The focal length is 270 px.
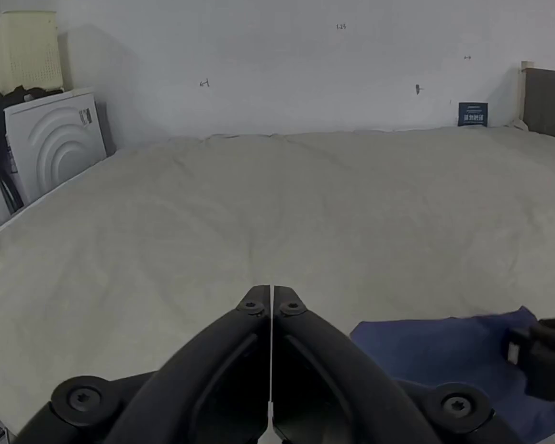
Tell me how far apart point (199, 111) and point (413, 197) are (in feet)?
3.40

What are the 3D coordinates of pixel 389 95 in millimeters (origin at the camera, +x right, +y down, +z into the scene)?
(497, -536, 1040)

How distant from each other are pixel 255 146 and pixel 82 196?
0.61m

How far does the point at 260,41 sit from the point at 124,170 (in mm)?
769

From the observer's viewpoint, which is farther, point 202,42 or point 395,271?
point 202,42

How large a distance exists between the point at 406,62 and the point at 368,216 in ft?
2.94

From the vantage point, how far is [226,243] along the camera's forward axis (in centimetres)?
45.9

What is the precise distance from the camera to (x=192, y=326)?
0.32 meters

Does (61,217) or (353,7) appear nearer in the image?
(61,217)

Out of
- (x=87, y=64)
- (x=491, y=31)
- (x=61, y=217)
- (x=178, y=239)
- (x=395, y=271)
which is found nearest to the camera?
(x=395, y=271)

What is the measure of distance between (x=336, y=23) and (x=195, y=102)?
74.1cm

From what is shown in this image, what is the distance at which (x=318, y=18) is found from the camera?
0.90 meters

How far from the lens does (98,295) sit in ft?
1.17

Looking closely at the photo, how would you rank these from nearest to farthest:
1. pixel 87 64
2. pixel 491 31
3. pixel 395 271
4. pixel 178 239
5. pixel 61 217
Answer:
pixel 395 271 → pixel 178 239 → pixel 61 217 → pixel 491 31 → pixel 87 64

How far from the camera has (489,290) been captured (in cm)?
29.7

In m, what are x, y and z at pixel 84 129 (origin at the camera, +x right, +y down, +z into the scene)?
(-0.931, -0.397, 1.037)

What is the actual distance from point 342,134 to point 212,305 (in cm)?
88.8

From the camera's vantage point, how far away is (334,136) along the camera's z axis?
39.54 inches

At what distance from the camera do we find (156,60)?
3.491ft

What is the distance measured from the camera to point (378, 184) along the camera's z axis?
1.976 ft

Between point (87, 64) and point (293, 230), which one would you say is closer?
point (293, 230)

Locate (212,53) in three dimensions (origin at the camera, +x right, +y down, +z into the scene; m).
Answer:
(-0.296, -0.740, 1.029)

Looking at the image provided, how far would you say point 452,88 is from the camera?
971 mm
